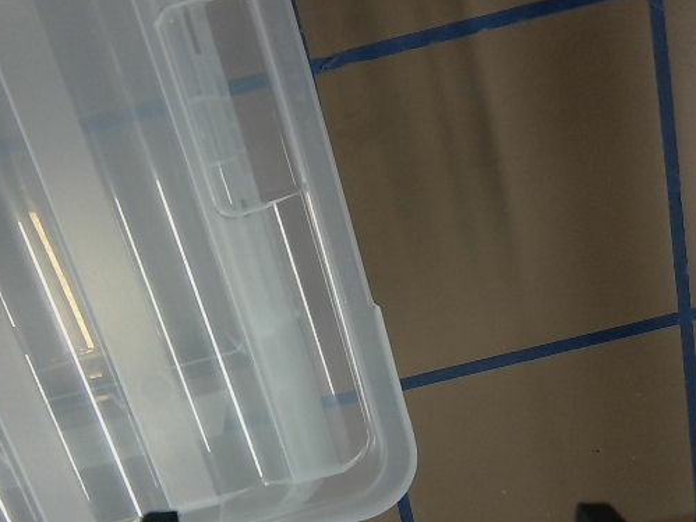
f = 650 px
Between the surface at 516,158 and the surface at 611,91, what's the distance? Approximately 7.7 centimeters.
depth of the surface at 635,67 Approximately 45.5 centimeters.
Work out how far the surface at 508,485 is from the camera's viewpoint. Approximately 52.2 centimeters.
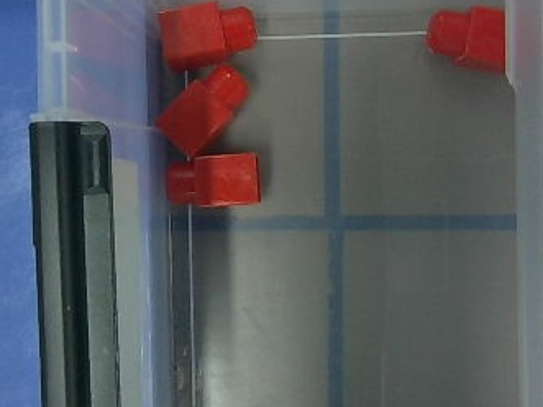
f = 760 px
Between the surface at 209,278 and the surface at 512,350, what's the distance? Approximately 19.7 centimeters.
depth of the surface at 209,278 Approximately 48.7 centimeters.
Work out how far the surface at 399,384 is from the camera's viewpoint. Approximately 49.0 centimeters.
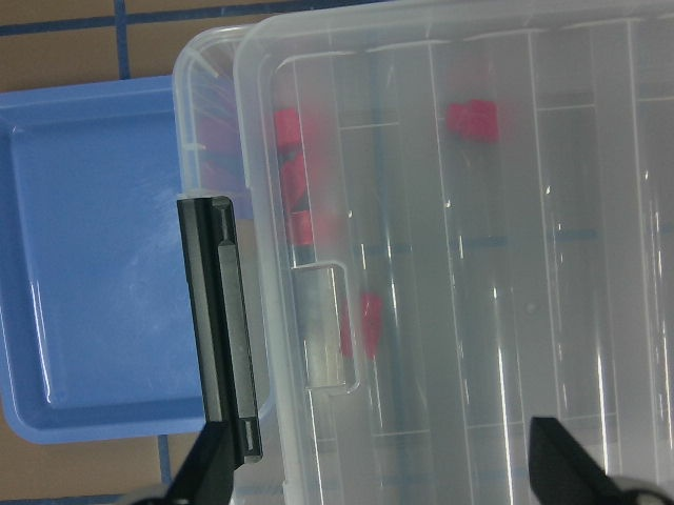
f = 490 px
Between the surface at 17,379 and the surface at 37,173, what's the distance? Approximately 19.8 centimeters.
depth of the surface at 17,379 Approximately 46.2 centimeters.
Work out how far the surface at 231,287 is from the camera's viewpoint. Approximately 30.7 centimeters.
